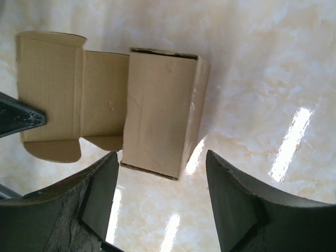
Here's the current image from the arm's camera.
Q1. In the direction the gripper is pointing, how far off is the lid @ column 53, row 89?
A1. ~0.09 m

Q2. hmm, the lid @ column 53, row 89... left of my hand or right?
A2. left

